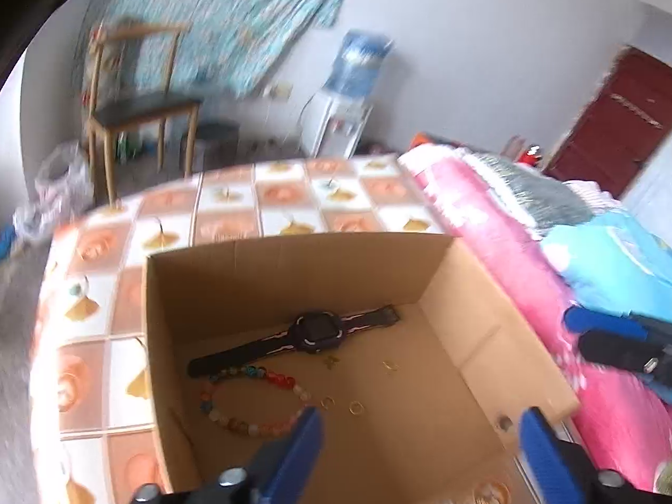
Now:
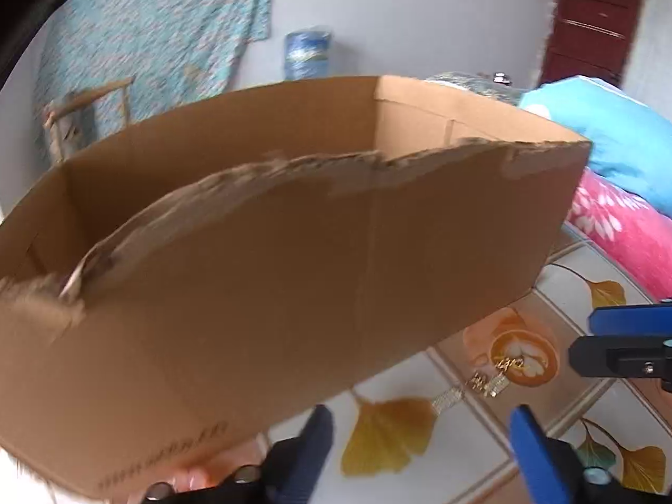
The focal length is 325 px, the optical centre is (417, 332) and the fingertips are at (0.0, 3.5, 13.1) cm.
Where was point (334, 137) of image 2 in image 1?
[400, 282]
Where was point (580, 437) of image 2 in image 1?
out of view
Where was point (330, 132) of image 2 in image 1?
[397, 277]
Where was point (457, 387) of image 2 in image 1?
out of view
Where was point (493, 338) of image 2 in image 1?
[476, 483]
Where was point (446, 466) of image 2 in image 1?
out of view
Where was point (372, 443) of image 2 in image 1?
out of view
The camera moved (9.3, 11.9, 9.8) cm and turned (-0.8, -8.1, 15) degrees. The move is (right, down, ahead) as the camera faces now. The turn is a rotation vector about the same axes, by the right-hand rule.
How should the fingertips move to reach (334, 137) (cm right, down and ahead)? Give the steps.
Same point in image 1: (400, 282)
Lens distortion: too large to triangulate
Depth ≈ 25.7 cm
Right of the camera ≈ -7.8 cm
Down from the camera ≈ -18.3 cm
From the fingertips = (right, down, depth) - fingertips = (-7.8, -18.3, 25.7) - (0.0, 3.5, 13.1) = (-7.8, -21.8, 12.6) cm
Between the fingers? no
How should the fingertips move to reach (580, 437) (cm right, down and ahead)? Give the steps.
Same point in image 1: out of view, so can't triangulate
Depth ≈ 14.8 cm
Right of the camera ≈ 8.5 cm
Down from the camera ≈ 5.5 cm
From the fingertips = (right, down, depth) - fingertips = (8.5, 5.5, 14.8) - (0.0, 3.5, 13.1) = (8.5, 2.0, 1.7) cm
Between the fingers? no
